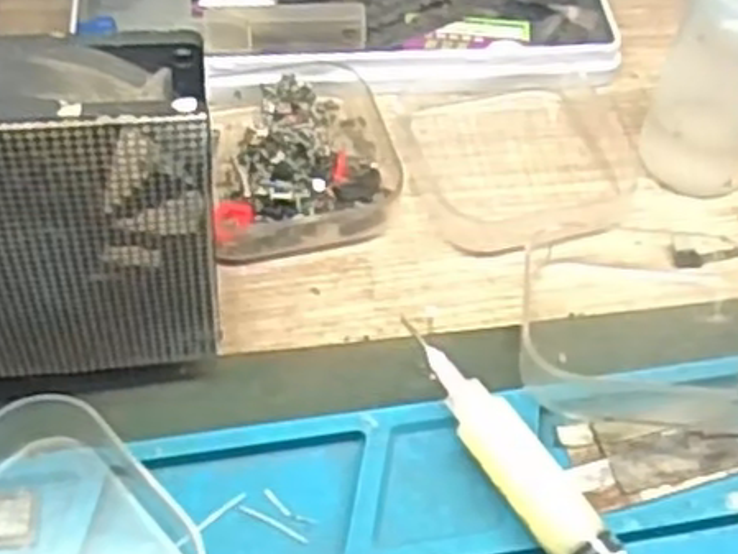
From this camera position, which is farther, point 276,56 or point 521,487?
point 276,56

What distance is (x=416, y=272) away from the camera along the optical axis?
28.9cm

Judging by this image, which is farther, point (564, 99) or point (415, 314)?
point (564, 99)

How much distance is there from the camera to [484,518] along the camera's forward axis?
237mm

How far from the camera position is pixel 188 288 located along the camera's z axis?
0.238 metres

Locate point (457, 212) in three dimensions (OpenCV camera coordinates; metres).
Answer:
(0.026, -0.019, 0.302)

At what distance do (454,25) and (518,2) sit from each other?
29 millimetres

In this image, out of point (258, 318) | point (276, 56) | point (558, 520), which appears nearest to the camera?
point (558, 520)

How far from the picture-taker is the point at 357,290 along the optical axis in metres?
0.284

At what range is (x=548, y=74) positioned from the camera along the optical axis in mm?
322

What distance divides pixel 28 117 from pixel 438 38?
181 millimetres

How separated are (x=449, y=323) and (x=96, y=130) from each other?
0.120 metres

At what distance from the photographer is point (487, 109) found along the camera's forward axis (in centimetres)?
32.9

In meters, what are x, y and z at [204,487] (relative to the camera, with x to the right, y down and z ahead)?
(-0.038, 0.049, 0.241)

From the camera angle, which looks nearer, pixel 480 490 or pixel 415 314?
pixel 480 490

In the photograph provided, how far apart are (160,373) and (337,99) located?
0.110m

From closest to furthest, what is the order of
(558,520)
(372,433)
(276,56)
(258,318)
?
(558,520)
(372,433)
(258,318)
(276,56)

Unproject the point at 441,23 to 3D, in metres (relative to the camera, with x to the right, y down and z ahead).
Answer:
(0.024, -0.085, 0.346)

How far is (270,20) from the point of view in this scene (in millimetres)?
333

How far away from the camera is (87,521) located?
0.756 ft

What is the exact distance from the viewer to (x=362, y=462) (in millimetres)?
244

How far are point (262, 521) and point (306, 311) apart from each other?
0.206ft
